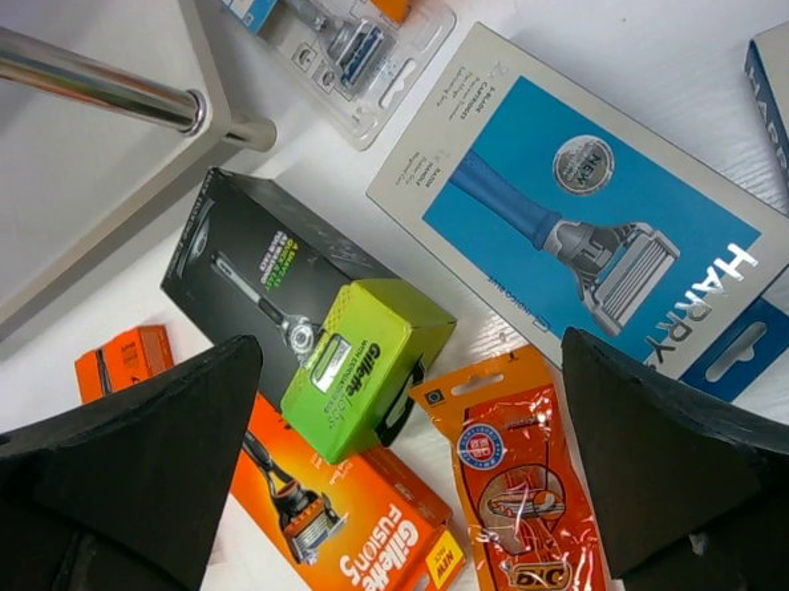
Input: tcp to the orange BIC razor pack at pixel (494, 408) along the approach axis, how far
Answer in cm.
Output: roughly 4.5 centimeters
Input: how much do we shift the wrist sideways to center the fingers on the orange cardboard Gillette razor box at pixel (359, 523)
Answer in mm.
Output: 36 millimeters to the left
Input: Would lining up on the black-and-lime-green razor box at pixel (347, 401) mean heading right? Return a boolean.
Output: false
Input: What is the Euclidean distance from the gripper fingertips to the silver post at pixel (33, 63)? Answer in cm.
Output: roughly 23.9 centimeters
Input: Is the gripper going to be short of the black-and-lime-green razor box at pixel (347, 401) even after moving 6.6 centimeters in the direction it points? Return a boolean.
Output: false
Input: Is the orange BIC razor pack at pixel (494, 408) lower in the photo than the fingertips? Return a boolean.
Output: true
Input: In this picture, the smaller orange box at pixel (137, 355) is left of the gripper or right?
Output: left
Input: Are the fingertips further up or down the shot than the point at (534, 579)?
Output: up
